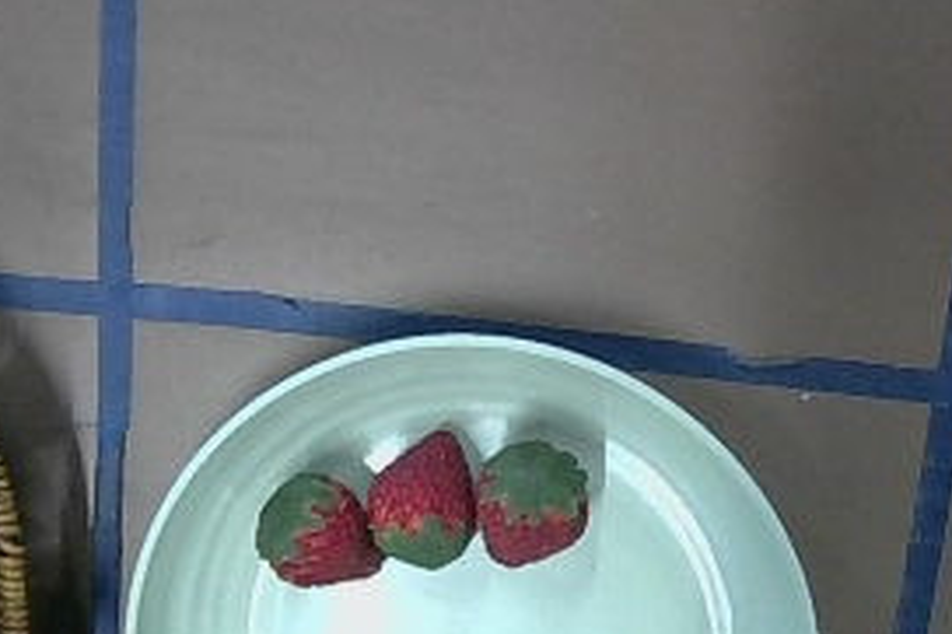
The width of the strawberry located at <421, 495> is 28 mm.
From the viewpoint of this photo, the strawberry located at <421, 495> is 441 mm away.
